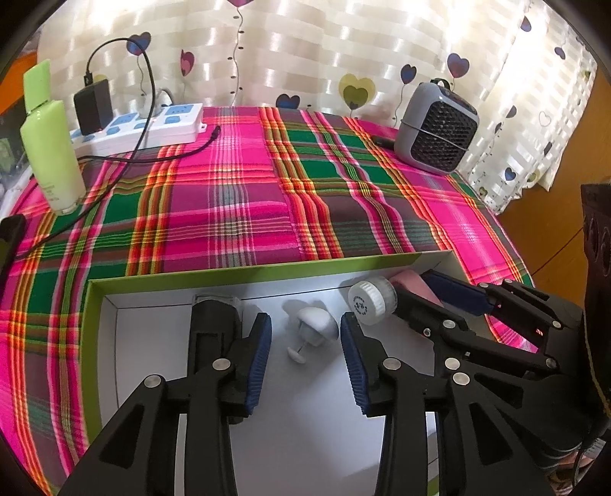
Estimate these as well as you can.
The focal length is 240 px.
Question: Taking 44 centimeters as the threshold, is pixel (x=260, y=84) beyond it from the camera?
Answer: No.

Question: Is pixel (x=371, y=90) at a shallower depth than pixel (x=136, y=271)?
Answer: No.

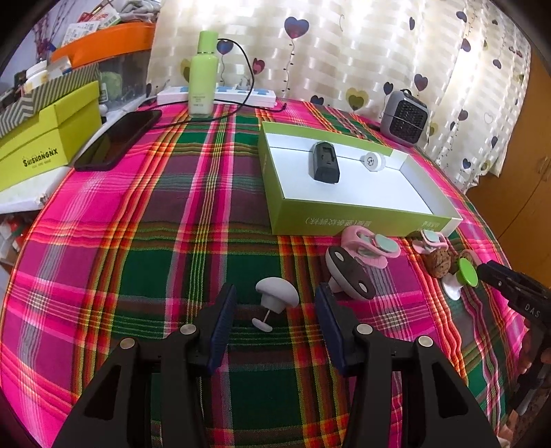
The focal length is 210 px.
Question: Taking 20 centimeters as the threshold, is pixel (x=182, y=245) beyond it from the camera?
Answer: No.

Question: Is pixel (x=193, y=118) at a shallower depth than pixel (x=239, y=70)?
Answer: Yes.

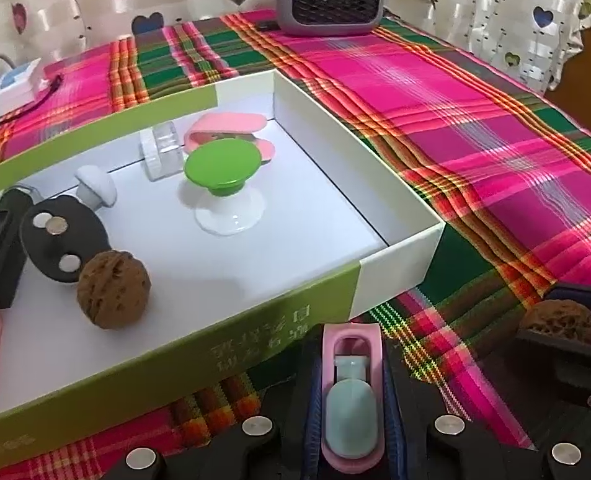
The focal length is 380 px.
Question: Taking 5.9 centimeters as the threshold, is pixel (x=360, y=280) beyond it from the camera?
Answer: Yes.

Question: Is pixel (x=182, y=280) at a shallower depth than pixel (x=141, y=111)?
Answer: Yes.

